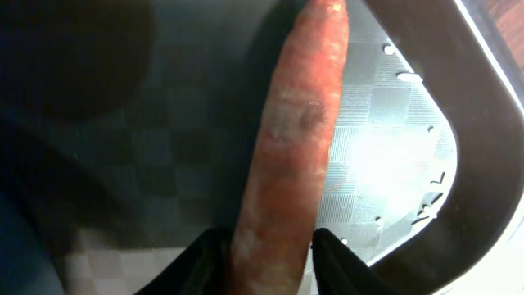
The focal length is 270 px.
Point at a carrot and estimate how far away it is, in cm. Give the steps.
Position in the image: (275, 225)
Endpoints: (257, 139), (327, 156)
Span in pixels = √((327 − 257)² + (156 − 139)²) = 72 px
Real span ≈ 2.0 cm
Distance = focal length × real span ÷ span in pixels = 270 × 2.0 ÷ 72 = 7.5 cm
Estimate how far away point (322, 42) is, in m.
0.064
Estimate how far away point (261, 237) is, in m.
0.074
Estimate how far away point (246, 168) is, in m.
0.088
